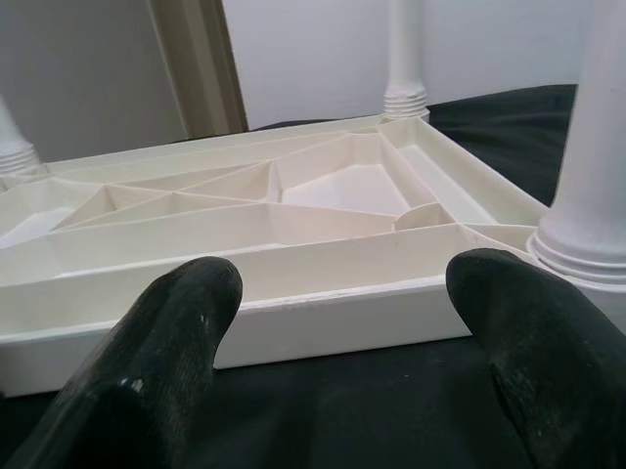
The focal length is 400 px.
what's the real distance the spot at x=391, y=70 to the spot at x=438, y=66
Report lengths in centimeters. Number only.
9.5
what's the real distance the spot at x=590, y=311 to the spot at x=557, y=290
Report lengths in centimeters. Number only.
0.6
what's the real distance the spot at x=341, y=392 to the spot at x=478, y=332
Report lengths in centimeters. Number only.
9.9
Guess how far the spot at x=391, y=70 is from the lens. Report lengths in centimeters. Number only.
43.9
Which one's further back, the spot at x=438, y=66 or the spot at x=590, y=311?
spot at x=438, y=66
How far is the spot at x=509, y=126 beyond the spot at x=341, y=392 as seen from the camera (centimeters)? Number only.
24.4
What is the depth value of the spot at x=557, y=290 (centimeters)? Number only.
7.0
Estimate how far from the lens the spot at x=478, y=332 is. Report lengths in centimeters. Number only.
9.0
